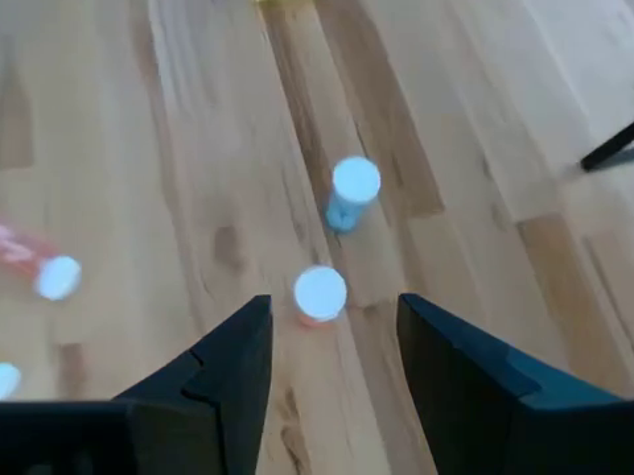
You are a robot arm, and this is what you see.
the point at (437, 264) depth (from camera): 29.5 cm.
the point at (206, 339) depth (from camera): 7.9 cm.
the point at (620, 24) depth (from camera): 37.4 cm.
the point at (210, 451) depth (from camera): 5.5 cm.
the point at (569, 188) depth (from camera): 32.2 cm.
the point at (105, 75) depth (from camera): 31.5 cm.
